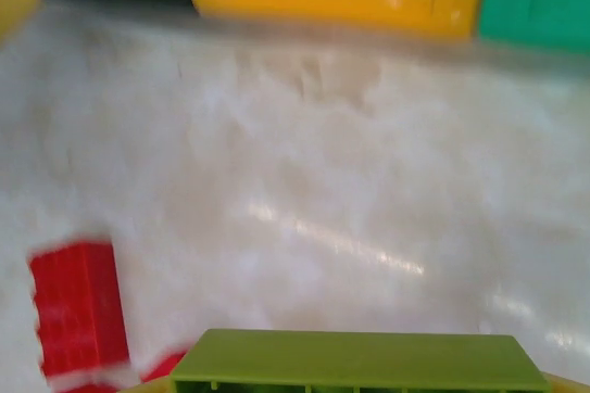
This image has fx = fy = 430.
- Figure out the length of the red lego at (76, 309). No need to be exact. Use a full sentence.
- Based on the photo, the length of the red lego at (76, 309) is estimated at 60 millimeters.
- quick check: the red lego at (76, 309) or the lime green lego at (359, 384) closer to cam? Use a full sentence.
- Of the red lego at (76, 309) and the lime green lego at (359, 384), the shallower in depth is the lime green lego.
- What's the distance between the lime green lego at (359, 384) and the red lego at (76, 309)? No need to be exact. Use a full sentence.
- The distance of the lime green lego at (359, 384) from the red lego at (76, 309) is about 183 millimeters.
